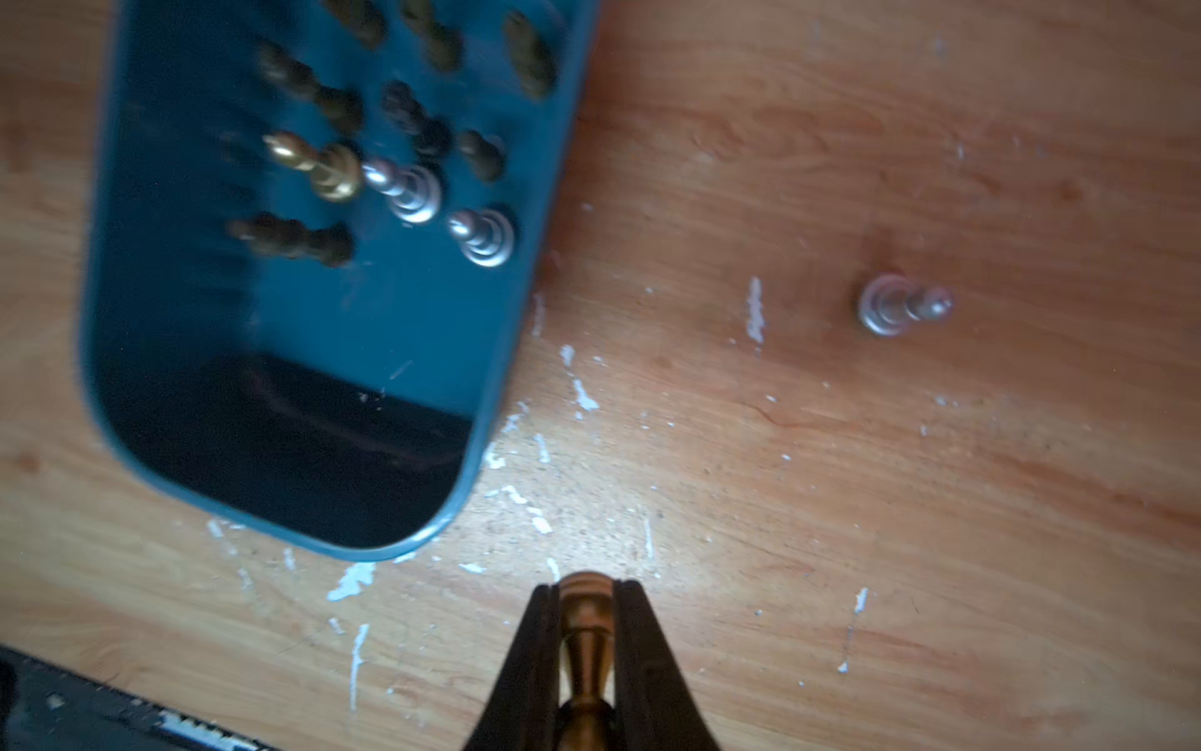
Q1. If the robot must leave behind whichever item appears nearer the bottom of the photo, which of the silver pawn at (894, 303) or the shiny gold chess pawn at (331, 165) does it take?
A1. the shiny gold chess pawn

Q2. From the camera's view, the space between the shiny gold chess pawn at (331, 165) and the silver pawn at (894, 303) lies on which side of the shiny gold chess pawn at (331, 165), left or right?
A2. right

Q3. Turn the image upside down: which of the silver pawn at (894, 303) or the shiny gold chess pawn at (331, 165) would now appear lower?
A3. the shiny gold chess pawn

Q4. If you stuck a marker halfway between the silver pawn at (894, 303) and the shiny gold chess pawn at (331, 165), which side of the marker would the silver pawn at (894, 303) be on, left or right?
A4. right

